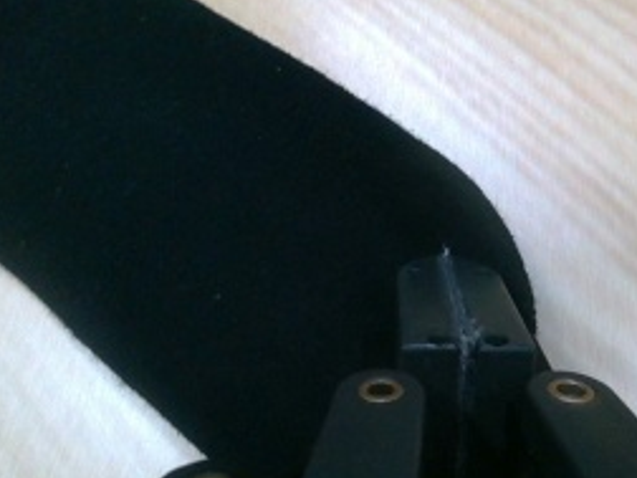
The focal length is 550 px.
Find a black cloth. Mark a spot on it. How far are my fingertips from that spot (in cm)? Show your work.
Where the fingertips would meet: pixel (431, 312), depth ≈ 11.2 cm
Black cloth: pixel (200, 198), depth ≈ 10.9 cm
Ahead = object depth − fingertip depth = 10.9 − 11.2 = -0.3 cm
Right of the fingertips ≈ -4.6 cm
Down from the fingertips ≈ -2.3 cm
Total distance = √(ahead² + right² + down²) = √((-0.3)² + (-4.6)² + (-2.3)²) = 5.2 cm
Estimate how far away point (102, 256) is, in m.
0.103
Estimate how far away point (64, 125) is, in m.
0.118
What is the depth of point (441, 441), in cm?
7.7
